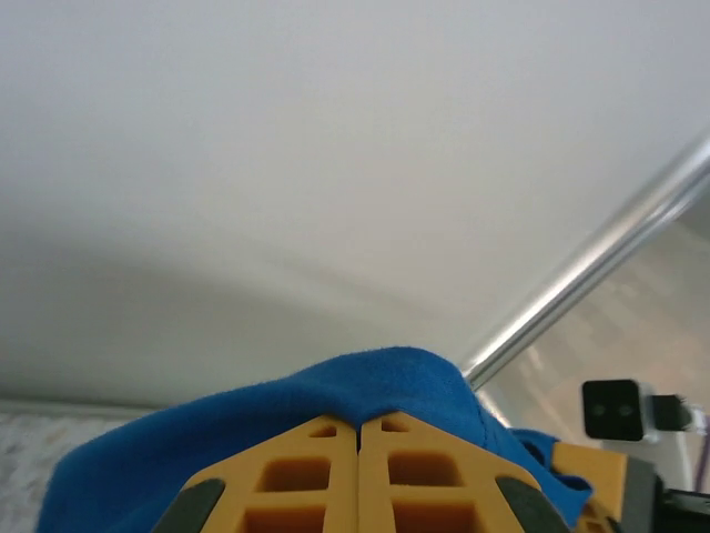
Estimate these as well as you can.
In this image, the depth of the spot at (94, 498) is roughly 4 in.
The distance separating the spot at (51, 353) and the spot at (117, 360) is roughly 3 in.
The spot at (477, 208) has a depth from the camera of 25 in.
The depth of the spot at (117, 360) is 22 in.
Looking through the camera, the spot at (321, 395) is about 3 in away.
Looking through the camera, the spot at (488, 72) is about 19 in away.
